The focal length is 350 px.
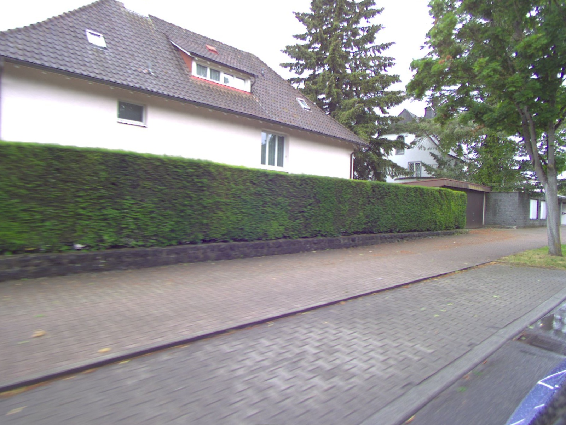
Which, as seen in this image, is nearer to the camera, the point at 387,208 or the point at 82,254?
the point at 82,254

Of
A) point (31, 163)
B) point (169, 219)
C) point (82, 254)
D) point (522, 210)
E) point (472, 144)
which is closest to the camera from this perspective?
point (31, 163)

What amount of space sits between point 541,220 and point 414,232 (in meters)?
19.6

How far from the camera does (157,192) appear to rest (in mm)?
6996

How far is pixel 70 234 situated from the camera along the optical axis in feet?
19.7

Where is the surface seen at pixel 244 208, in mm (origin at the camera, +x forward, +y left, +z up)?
(8485, 944, 103)

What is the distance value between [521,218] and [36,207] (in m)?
26.9

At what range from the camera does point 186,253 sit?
7357 mm

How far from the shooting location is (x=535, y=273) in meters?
8.36

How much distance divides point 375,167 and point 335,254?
896 inches

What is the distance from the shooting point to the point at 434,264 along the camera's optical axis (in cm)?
848

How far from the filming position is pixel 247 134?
1548 centimetres

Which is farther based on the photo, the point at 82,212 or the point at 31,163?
the point at 82,212

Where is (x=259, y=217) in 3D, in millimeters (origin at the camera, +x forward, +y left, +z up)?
(8819, 610, -135)

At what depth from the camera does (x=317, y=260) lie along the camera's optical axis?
832 cm

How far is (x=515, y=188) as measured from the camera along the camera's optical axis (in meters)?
28.8

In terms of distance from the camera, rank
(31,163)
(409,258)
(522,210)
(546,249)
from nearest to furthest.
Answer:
1. (31,163)
2. (409,258)
3. (546,249)
4. (522,210)

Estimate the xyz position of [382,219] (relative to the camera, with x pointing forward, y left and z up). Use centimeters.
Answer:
(1265, -353, -25)

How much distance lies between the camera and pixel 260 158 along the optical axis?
16.0 meters

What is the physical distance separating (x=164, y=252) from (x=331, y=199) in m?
5.50

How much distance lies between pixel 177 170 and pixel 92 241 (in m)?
2.11

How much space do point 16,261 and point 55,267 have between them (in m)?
0.56

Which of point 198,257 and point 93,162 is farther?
point 198,257
